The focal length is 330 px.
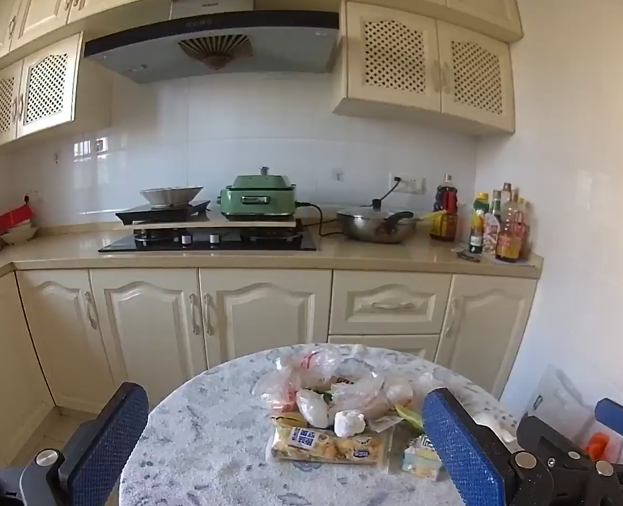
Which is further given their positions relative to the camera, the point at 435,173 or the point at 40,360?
the point at 435,173

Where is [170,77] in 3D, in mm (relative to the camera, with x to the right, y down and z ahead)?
(-616, -827, 1275)

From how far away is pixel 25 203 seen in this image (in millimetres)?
1303

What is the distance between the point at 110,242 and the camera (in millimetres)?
1098

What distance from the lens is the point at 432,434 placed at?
100mm

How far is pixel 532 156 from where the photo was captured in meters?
1.074

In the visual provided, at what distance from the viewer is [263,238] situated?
1167mm

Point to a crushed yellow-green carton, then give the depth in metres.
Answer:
(420, 458), 0.349 metres

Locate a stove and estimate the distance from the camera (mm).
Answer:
(209, 240), 1077 mm

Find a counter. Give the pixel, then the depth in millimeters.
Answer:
[388,255], 1048 millimeters

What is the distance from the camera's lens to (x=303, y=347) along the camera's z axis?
2.080 ft

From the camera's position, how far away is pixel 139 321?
0.966m

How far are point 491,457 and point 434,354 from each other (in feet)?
3.730

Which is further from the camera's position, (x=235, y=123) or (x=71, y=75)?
(x=235, y=123)

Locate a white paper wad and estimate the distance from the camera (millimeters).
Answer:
[349,422], 359 millimeters

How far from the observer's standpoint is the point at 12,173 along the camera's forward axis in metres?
1.250

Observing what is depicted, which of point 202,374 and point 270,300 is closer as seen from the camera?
point 202,374

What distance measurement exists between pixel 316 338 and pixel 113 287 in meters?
0.683

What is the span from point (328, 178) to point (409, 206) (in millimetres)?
407

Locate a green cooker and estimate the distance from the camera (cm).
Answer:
(259, 199), 99.7 cm

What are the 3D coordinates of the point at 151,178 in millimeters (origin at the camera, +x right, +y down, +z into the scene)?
(-724, -364, 1382)

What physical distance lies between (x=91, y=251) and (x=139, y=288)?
26.6 centimetres

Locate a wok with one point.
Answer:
(378, 226)
